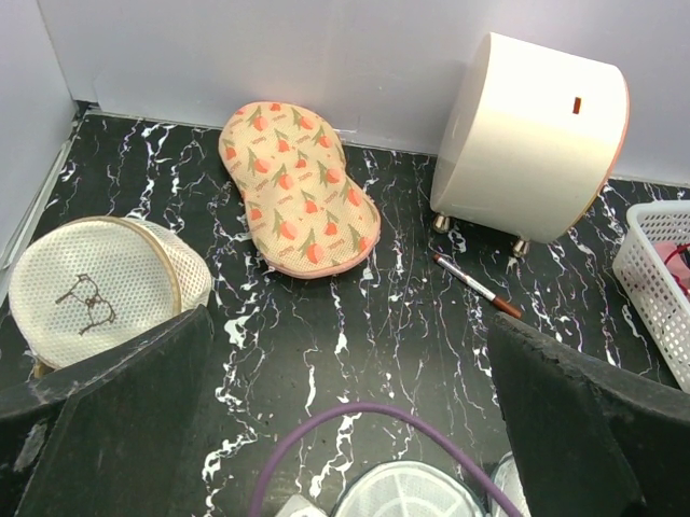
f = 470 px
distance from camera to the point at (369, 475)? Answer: I'd say 47.1 centimeters.
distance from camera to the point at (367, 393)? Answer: I'd say 53.2 centimeters.
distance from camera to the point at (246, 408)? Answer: I'd say 49.8 centimeters.
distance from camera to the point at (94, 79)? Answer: I'd say 70.0 centimeters.
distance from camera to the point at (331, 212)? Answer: I'd say 62.2 centimeters.
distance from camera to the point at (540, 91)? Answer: I'd say 51.7 centimeters.
